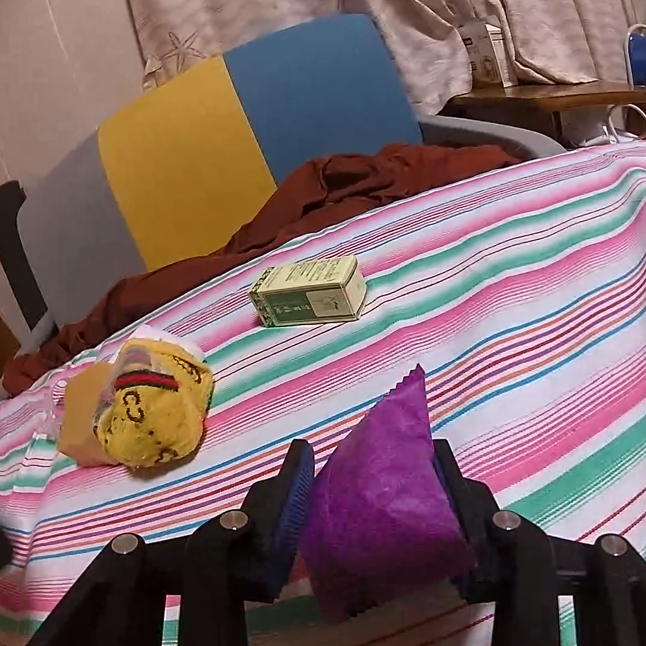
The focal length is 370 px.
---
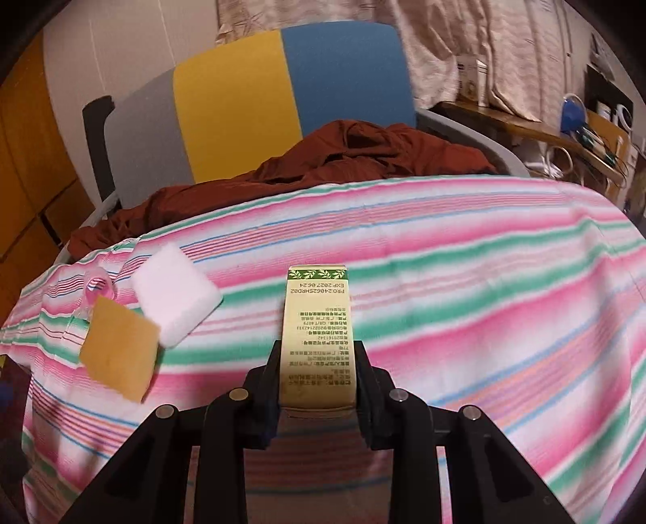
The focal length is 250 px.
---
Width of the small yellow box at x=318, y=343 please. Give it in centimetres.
3.0
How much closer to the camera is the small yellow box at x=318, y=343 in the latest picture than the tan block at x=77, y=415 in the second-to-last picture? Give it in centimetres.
8.0
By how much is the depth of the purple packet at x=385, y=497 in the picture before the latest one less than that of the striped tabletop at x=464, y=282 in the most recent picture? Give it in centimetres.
7.0
